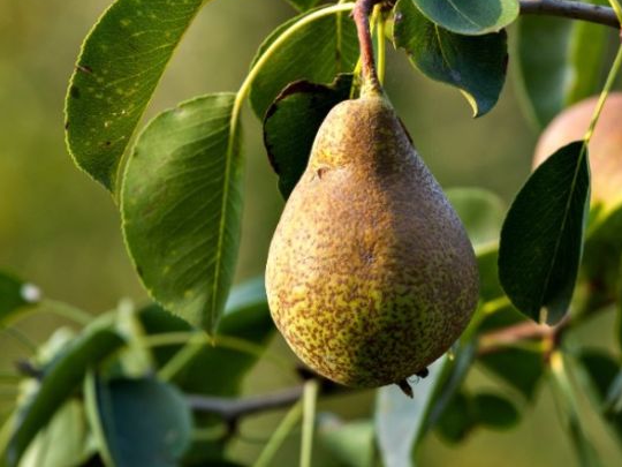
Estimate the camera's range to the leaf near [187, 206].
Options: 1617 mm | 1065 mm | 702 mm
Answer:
702 mm
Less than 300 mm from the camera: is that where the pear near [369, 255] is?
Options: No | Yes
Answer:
No
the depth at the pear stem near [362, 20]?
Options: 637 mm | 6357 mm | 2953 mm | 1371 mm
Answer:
637 mm
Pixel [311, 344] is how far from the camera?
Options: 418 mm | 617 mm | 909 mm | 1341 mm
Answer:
617 mm
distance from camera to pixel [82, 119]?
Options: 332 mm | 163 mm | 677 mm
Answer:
677 mm
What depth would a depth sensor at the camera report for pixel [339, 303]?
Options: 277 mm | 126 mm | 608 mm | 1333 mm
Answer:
608 mm
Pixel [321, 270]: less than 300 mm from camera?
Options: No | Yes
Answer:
No
